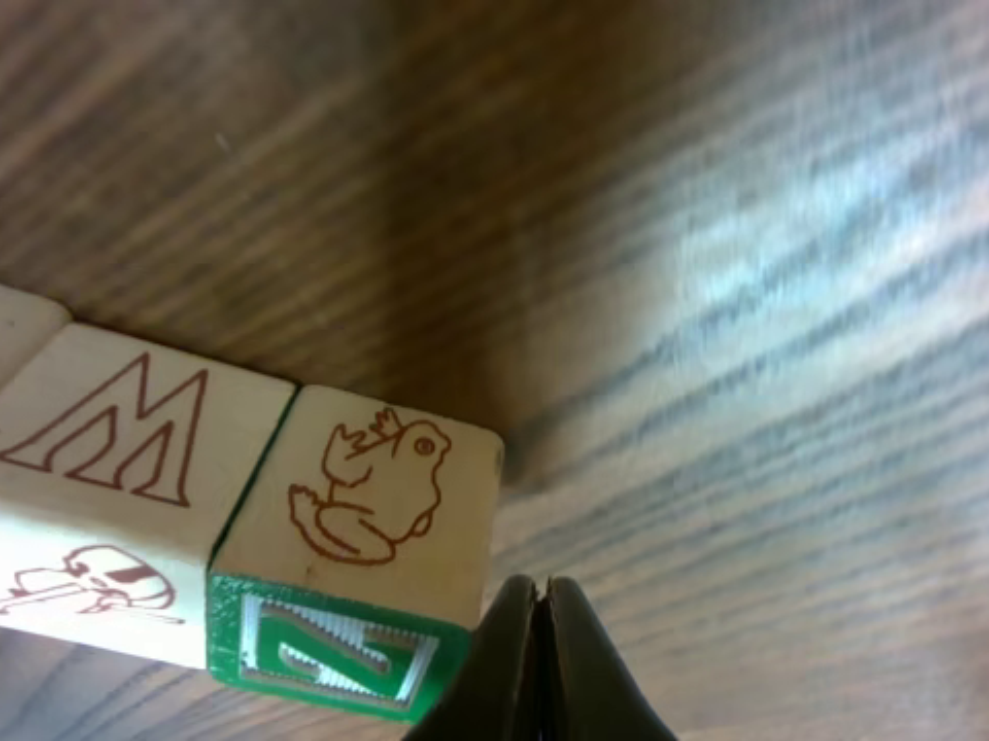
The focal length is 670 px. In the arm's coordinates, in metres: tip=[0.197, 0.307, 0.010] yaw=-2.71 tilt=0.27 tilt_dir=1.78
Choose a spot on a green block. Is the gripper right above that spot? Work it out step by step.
Green block: pixel (310, 647)
Spot straight below the gripper: (543, 506)
Gap right in the image ≈ -0.027 m
Gap up in the image ≈ 0.009 m (measured parallel to the ground, though from here the point appears below the landing spot)
Image right, in the arm's axes = (cos(yaw), sin(yaw)) = (cos(-2.71), sin(-2.71)) = (-0.908, -0.418)
Image up, in the arm's axes = (-sin(yaw), cos(yaw)) = (0.418, -0.908)
Move = gap right × image right + gap up × image up = -0.027 × (-0.908, -0.418) + 0.009 × (0.418, -0.908) = (0.028, 0.003) m
Goal = tip + move = (0.197, 0.307) + (0.028, 0.003) = (0.225, 0.310) m
Length of the move = √(0.028² + 0.003²) = 0.028 m
Lined up (within 0.02 m)? 0.028 ≥ 0.02, so no
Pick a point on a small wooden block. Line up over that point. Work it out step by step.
Small wooden block: pixel (77, 497)
Spot straight below the gripper: (543, 506)
Gap right in the image ≈ -0.052 m
Gap up in the image ≈ 0.028 m
Image right, in the arm's axes = (cos(yaw), sin(yaw)) = (cos(-2.71), sin(-2.71)) = (-0.908, -0.418)
Image up, in the arm's axes = (-sin(yaw), cos(yaw)) = (0.418, -0.908)
Move = gap right × image right + gap up × image up = -0.052 × (-0.908, -0.418) + 0.028 × (0.418, -0.908) = (0.059, -0.004) m
Goal = tip + move = (0.197, 0.307) + (0.059, -0.004) = (0.256, 0.303) m
Length of the move = √(0.059² + (-0.004)²) = 0.059 m
Lined up before moving (within 0.02 m)? 0.059 ≥ 0.02, so no
